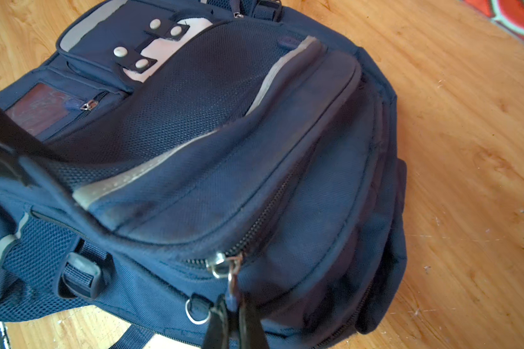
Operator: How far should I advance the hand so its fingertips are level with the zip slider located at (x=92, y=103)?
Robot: In the gripper's forward direction, the gap from the tips to the zip slider located at (x=92, y=103) measures 155 mm.
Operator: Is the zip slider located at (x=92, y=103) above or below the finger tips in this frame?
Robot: In the frame, the zip slider located at (x=92, y=103) is above the finger tips.
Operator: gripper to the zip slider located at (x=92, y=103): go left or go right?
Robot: The zip slider located at (x=92, y=103) is positioned to the gripper's left.
